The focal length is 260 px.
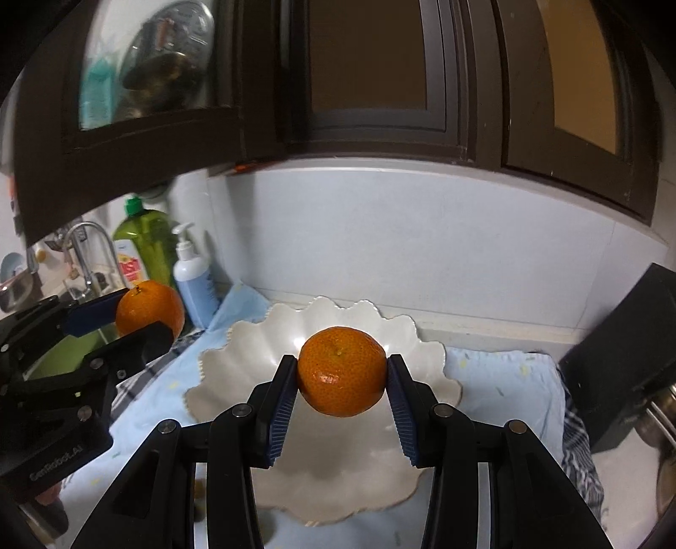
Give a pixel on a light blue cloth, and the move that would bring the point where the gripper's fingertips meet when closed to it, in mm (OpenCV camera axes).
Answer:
[502, 380], offset (214, 83, 157)

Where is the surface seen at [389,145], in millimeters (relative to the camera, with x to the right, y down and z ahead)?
(75, -229, 360)

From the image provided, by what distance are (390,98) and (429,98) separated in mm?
63

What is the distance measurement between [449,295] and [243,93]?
37.9 centimetres

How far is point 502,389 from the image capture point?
0.906 ft

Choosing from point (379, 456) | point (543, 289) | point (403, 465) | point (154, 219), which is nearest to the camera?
point (403, 465)

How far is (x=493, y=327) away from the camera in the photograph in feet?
1.081

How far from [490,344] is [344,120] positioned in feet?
1.396

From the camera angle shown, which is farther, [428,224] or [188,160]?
[428,224]

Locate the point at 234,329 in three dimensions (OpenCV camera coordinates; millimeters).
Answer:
(-139, 50, 315)

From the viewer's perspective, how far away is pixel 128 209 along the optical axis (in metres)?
0.293

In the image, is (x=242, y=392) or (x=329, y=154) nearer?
(x=242, y=392)

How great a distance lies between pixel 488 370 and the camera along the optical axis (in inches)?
12.07

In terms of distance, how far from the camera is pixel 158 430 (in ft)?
0.199

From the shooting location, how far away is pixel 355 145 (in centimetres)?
36.9

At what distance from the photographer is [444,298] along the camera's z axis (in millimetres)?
336

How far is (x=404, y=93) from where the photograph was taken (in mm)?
324

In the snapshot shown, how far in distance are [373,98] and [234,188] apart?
0.267 meters

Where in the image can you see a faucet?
[83,262]

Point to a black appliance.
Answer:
(625, 359)
